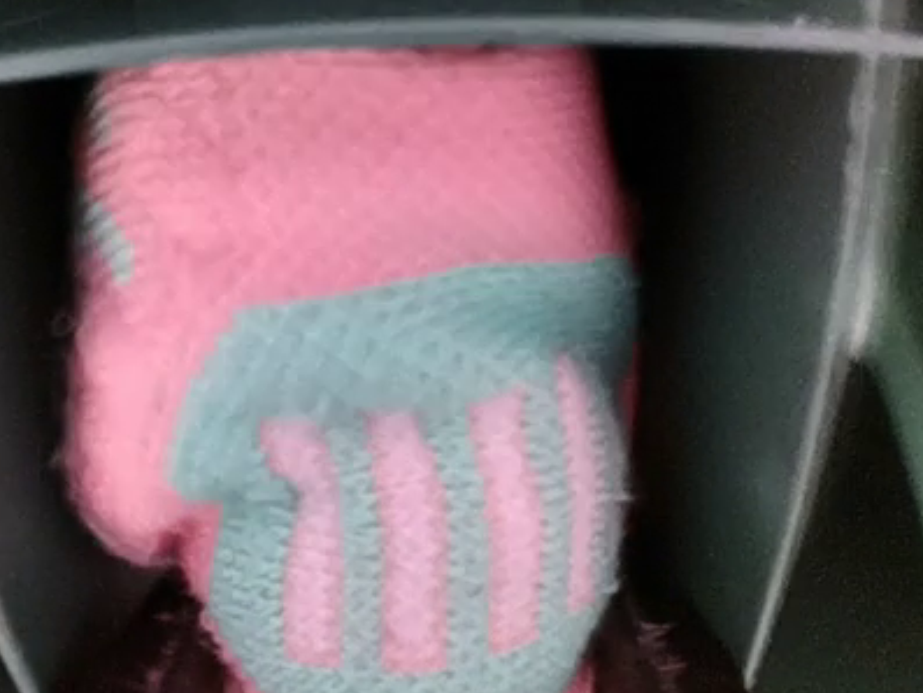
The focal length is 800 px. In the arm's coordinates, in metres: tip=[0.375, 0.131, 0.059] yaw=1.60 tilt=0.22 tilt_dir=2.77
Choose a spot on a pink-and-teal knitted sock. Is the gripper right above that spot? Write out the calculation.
Pink-and-teal knitted sock: pixel (359, 408)
Going straight down, the gripper lands at: (415, 553)
Gap right in the picture ≈ -0.005 m
Gap up in the picture ≈ 0.025 m
Picture right, in the arm's axes = (cos(yaw), sin(yaw)) = (cos(1.60), sin(1.60)) = (-0.029, 1.000)
Picture up, in the arm's axes = (-sin(yaw), cos(yaw)) = (-1.000, -0.029)
Move = gap right · picture right + gap up · picture up = -0.005 · (-0.029, 1.000) + 0.025 · (-1.000, -0.029) = (-0.025, -0.006) m
Target = tip + move = (0.375, 0.131) + (-0.025, -0.006) = (0.350, 0.125) m
Distance to move = √((-0.025)² + (-0.006)²) = 0.026 m
Lined up (within 0.02 m)? 0.026 ≥ 0.02, so no
